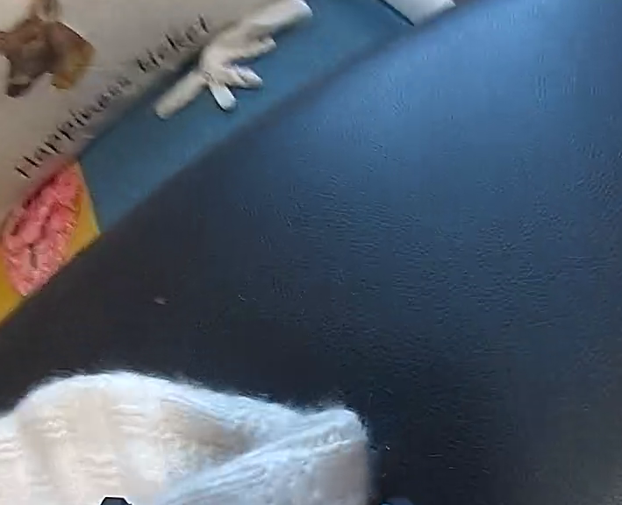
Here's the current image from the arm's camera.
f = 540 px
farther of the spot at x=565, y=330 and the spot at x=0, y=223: spot at x=0, y=223
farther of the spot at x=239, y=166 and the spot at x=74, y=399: spot at x=239, y=166
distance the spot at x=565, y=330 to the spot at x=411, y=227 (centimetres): 6.0
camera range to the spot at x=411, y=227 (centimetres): 17.6
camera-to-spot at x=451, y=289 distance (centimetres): 16.1
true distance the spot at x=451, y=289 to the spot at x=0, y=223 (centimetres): 60.6
